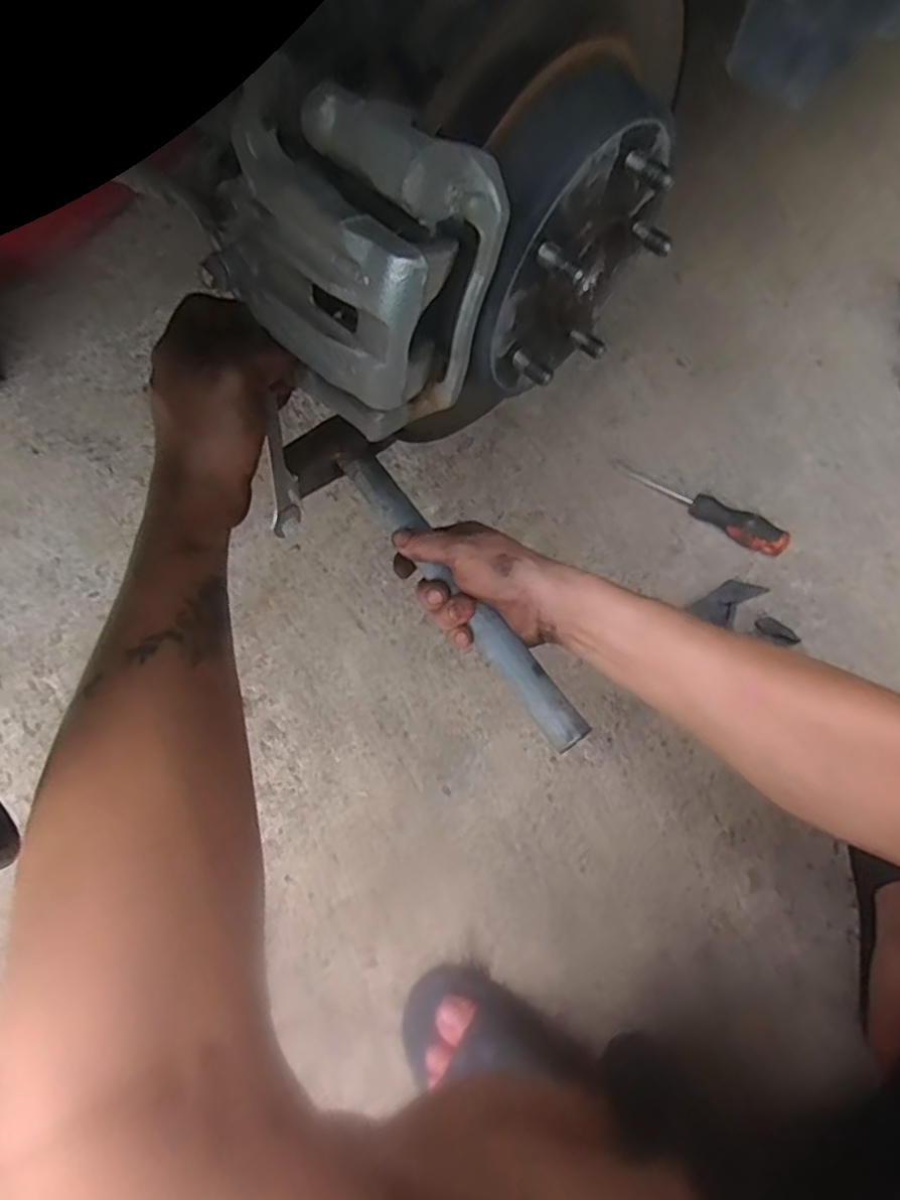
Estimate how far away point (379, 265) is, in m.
0.277
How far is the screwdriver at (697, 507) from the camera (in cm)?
72.2
